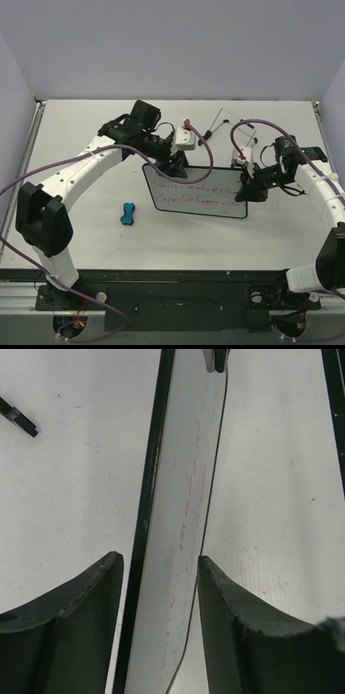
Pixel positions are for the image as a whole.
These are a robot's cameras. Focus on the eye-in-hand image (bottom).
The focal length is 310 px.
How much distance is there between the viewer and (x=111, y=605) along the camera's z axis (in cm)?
12.1

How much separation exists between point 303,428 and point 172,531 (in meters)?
0.29

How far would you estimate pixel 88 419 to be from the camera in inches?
15.07

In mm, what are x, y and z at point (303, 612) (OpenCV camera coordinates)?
(146, 101, 345)

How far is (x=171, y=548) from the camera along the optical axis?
0.602 feet

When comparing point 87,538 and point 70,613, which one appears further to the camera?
point 87,538

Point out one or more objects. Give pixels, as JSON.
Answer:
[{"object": "whiteboard", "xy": [182, 493]}]

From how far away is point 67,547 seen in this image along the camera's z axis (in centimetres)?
35.5

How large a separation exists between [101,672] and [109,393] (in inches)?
14.07

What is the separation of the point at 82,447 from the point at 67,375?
0.10 metres

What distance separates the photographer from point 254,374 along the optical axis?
15.58 inches

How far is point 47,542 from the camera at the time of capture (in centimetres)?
35.6

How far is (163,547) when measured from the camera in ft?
0.54

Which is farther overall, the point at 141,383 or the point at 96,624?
the point at 141,383

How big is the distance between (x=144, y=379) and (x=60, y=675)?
0.39m

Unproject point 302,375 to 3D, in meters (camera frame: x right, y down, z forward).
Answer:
(0.165, -0.185, 0.396)

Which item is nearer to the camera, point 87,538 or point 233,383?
point 87,538

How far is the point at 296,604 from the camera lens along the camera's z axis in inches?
13.63
